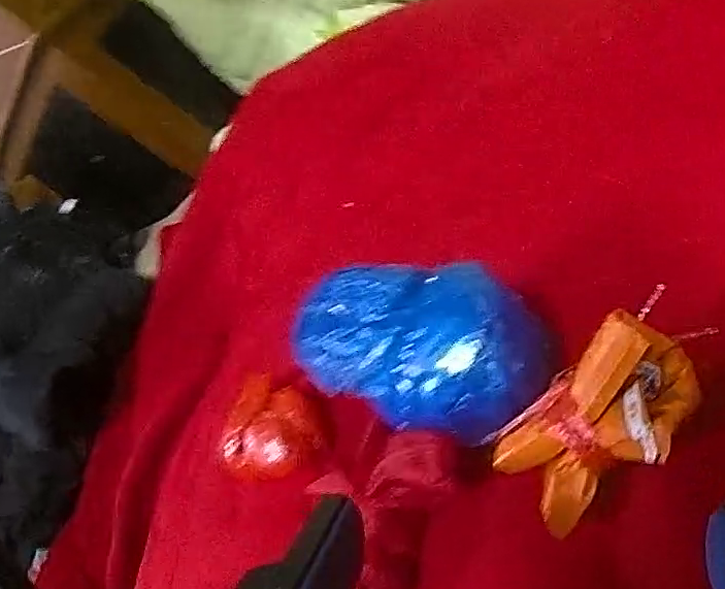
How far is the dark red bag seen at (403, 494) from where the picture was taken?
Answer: 23.8 cm.
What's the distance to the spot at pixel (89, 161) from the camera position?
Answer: 107.9 cm.
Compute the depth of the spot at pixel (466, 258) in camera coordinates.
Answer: 32.9 cm.
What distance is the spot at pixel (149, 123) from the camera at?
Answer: 99.6 cm.
